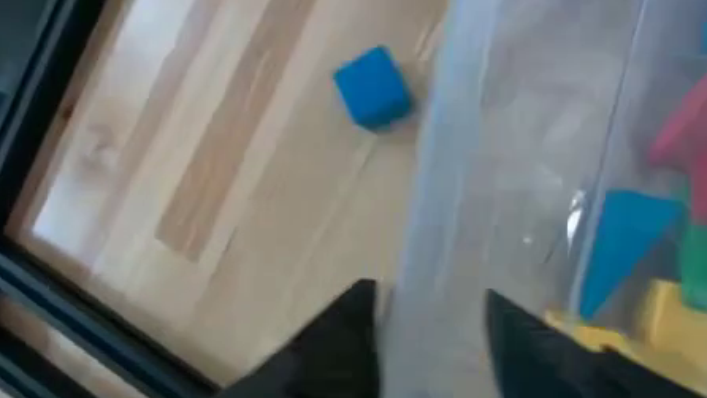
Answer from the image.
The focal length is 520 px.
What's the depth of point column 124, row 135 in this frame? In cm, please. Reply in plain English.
It's roughly 31.8 cm from the lens.

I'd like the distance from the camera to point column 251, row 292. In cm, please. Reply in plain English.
29.6 cm from the camera.

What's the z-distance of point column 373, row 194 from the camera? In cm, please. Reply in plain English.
Maybe 27.5 cm.

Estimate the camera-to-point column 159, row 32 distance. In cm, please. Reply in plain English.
Somewhere near 30.9 cm.

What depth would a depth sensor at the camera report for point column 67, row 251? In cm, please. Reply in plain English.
Approximately 33.2 cm.

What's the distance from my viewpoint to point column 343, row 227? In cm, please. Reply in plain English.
Close to 28.0 cm.

